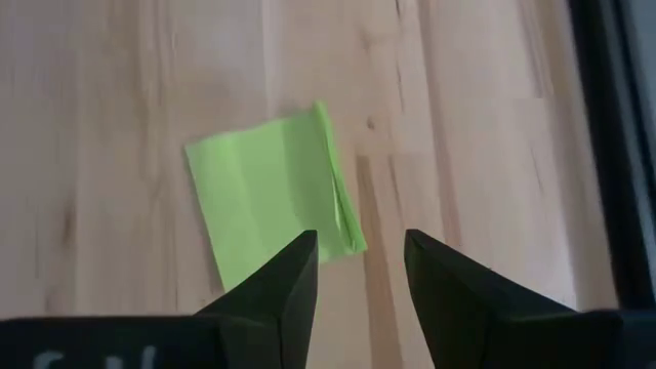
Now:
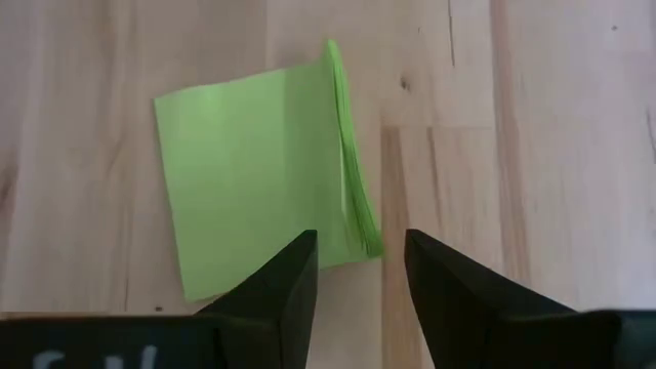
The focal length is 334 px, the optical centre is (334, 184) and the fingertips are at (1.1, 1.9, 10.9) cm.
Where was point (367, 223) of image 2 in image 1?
[353, 226]
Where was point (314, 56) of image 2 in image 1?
[303, 107]
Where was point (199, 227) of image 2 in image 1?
[229, 239]
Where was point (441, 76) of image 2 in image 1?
[395, 118]
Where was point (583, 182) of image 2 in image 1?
[494, 190]
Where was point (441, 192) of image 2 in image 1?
[401, 201]
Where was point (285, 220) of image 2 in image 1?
[292, 229]
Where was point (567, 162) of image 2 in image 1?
[483, 176]
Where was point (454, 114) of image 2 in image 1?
[406, 144]
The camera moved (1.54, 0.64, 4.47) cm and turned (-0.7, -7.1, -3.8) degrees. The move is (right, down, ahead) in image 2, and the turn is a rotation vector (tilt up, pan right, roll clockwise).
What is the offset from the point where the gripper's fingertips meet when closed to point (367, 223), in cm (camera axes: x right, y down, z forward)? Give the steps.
In image 1: (353, 226)
Lens distortion: small
Without the rotation = (353, 226) rotated by (0.7, 7.1, 3.8) degrees = (392, 225)
Parallax in x = 392 - 367 = 25 px
Pixels from centre = 392 - 334 = 58 px
Depth = (focal length * move right - pixels from centre * move ahead) / parallax = (334 * 1.54 - 58 * 4.47) / 25 = (514.36 - 259.26) / 25 = 255.1 / 25 = 10.2 cm
Right of the camera = (x - centre x) * depth / focal length = (367 - 334) * 10.2 / 334 = 1.0 cm
Down from the camera = (y - centre y) * depth / focal length = (223 - 184) * 10.2 / 334 = 1.2 cm
From the fingertips = (right, down, depth) - fingertips = (1.0, 1.2, 10.2) - (1.1, 1.9, 10.9) = (-0.1, -0.7, -0.7) cm
If I closed now, would that point be between the fingertips? yes
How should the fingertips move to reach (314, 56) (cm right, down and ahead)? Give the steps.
In image 1: (303, 107)
Lens distortion: small
Without the rotation = (303, 107) rotated by (0.7, 7.1, 3.8) degrees = (350, 102)
Parallax in y = 102 - 56 = 46 px
Pixels from centre = 102 - 184 = -82 px
Depth = (focal length * move down - pixels from centre * move ahead) / parallax = (334 * 0.64 - (-82) * 4.47) / 46 = (213.76 - (-366.54)) / 46 = 580.3 / 46 = 12.6 cm
Right of the camera = (x - centre x) * depth / focal length = (314 - 334) * 12.6 / 334 = -0.8 cm
Down from the camera = (y - centre y) * depth / focal length = (56 - 184) * 12.6 / 334 = -4.8 cm
From the fingertips = (right, down, depth) - fingertips = (-0.8, -4.8, 12.6) - (1.1, 1.9, 10.9) = (-1.9, -6.7, 1.7) cm
If I closed now, would that point be between the fingertips? no
